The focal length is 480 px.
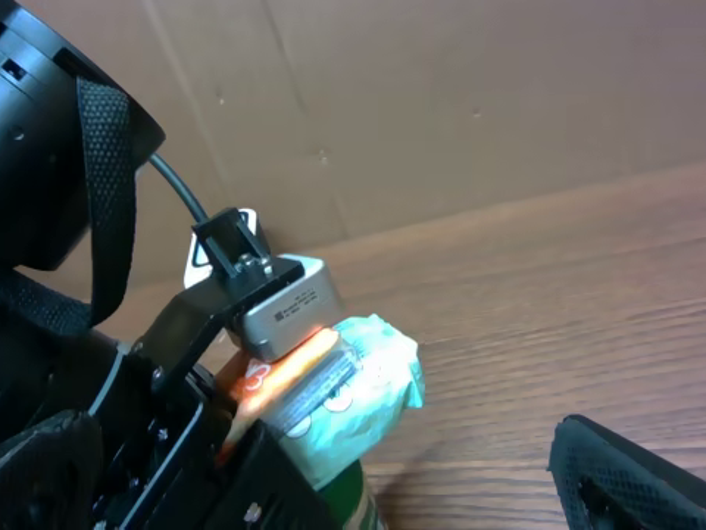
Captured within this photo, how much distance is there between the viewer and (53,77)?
0.408 feet

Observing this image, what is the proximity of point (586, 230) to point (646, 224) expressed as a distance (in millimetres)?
51

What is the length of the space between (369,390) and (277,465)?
0.148ft

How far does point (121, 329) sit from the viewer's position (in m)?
0.62

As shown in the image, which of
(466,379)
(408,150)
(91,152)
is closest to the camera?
(91,152)

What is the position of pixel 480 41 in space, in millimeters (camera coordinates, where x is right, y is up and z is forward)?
(136, 239, 516)

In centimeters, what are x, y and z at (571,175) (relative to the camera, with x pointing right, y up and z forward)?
(25.5, 10.4, 57.1)

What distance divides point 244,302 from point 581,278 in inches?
13.43

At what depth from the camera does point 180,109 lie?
0.60 m

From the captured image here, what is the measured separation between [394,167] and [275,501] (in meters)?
0.48

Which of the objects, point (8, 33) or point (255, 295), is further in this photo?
point (255, 295)

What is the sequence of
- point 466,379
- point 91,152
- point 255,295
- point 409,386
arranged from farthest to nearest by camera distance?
1. point 466,379
2. point 409,386
3. point 255,295
4. point 91,152

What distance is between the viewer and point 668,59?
501 mm

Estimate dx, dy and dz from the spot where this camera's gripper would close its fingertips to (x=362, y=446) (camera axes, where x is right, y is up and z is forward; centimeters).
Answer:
(0.9, -3.7, 9.5)

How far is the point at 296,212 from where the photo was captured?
647 millimetres

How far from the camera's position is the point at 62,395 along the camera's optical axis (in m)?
0.14

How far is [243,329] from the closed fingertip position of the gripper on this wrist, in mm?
84

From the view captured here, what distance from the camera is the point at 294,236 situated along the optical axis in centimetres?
66.5

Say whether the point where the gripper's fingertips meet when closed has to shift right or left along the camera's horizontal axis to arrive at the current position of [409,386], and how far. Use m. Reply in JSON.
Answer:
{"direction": "right", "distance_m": 0.028}

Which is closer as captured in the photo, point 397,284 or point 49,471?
point 49,471

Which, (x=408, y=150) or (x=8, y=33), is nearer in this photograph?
(x=8, y=33)

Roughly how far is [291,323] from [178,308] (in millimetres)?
48

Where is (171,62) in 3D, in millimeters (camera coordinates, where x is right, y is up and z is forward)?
(-223, 249, 571)

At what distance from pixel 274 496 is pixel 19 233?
117 millimetres

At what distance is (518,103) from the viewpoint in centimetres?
54.2

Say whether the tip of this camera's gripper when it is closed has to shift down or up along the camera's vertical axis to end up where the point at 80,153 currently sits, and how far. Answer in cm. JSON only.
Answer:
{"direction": "up", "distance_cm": 6.5}

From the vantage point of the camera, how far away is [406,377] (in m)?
0.20
